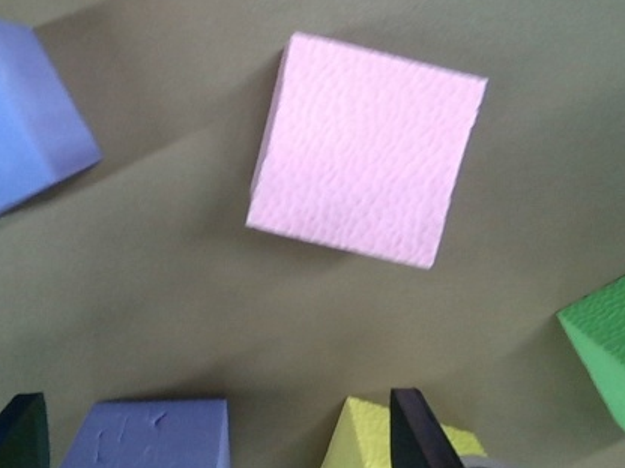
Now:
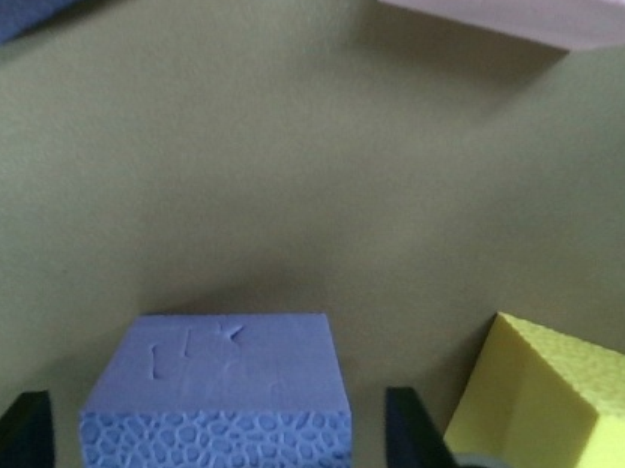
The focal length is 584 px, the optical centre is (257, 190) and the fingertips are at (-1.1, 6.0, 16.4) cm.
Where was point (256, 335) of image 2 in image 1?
[172, 421]
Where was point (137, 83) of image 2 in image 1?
[85, 248]
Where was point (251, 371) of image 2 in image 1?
[161, 454]
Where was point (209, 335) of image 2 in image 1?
[140, 422]
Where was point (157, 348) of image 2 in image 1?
[102, 435]
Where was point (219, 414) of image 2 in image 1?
out of view
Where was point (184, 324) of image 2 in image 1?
[124, 412]
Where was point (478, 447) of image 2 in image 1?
out of view
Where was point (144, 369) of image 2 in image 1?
[92, 454]
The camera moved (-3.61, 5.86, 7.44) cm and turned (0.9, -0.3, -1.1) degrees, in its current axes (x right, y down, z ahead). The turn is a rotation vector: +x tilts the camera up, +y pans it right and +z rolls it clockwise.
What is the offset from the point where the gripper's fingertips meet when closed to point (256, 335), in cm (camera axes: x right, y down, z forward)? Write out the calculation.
Same point in image 1: (172, 421)
Lens distortion: small
With the camera's turn undone = (172, 421) rotated by (-0.9, 0.3, 1.1) degrees = (170, 430)
Shift in y = 430 - 335 = 95 px
Pixels from centre = 430 - 190 = 240 px
Depth = (focal length * move down - pixels from centre * move ahead) / shift = (584 * 5.86 - 240 * 7.44) / 95 = (3422.24 - 1785.6) / 95 = 1636.64 / 95 = 17.2 cm
Right of the camera = (x - centre x) * depth / focal length = (256 - 257) * 17.2 / 584 = 0.0 cm
Down from the camera = (y - centre y) * depth / focal length = (335 - 190) * 17.2 / 584 = 4.3 cm
From the fingertips = (right, down, depth) - fingertips = (0.0, 4.3, 17.2) - (-1.1, 6.0, 16.4) = (1.1, -1.7, 0.8) cm
Between the fingers? maybe
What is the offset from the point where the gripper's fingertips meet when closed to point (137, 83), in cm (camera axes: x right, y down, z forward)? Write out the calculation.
Same point in image 1: (85, 248)
Lens distortion: small
With the camera's turn undone = (85, 248) rotated by (-0.9, 0.3, 1.1) degrees = (87, 254)
Shift in y = 254 - 83 = 171 px
Pixels from centre = 254 - 190 = 64 px
Depth = (focal length * move down - pixels from centre * move ahead) / shift = (584 * 5.86 - 64 * 7.44) / 171 = (3422.24 - 476.16) / 171 = 2946.08 / 171 = 17.2 cm
Right of the camera = (x - centre x) * depth / focal length = (137 - 257) * 17.2 / 584 = -3.5 cm
Down from the camera = (y - centre y) * depth / focal length = (83 - 190) * 17.2 / 584 = -3.2 cm
From the fingertips = (right, down, depth) - fingertips = (-3.5, -3.2, 17.2) - (-1.1, 6.0, 16.4) = (-2.4, -9.2, 0.8) cm
Between the fingers? no
